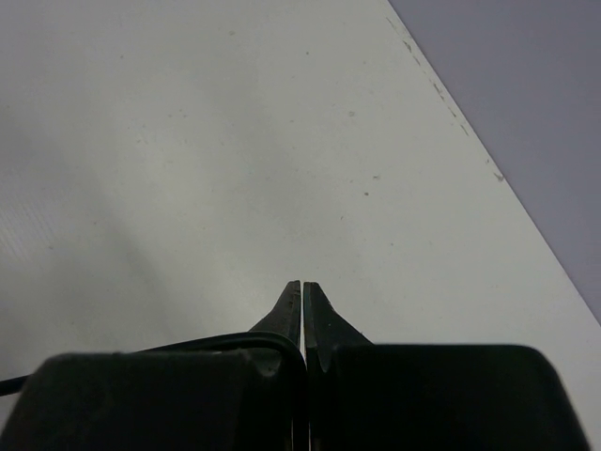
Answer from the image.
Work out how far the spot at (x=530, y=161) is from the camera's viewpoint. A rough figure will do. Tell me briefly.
Depth: 50 cm.

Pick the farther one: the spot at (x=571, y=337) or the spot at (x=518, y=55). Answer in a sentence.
The spot at (x=571, y=337), it's more distant.

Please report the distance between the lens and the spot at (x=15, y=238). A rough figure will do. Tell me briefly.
Looks like 35 cm.

